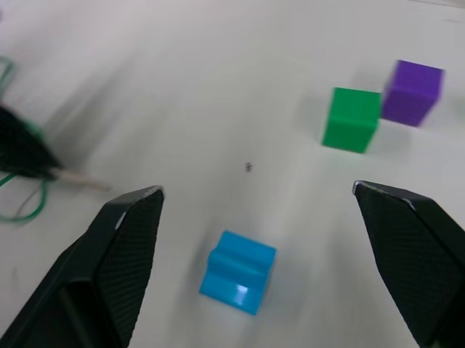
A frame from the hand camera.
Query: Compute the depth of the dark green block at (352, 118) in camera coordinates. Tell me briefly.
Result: I'd say 172 millimetres.
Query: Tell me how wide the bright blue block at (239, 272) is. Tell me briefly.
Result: I'd say 32 millimetres.
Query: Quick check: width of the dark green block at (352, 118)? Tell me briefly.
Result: Roughly 30 millimetres.
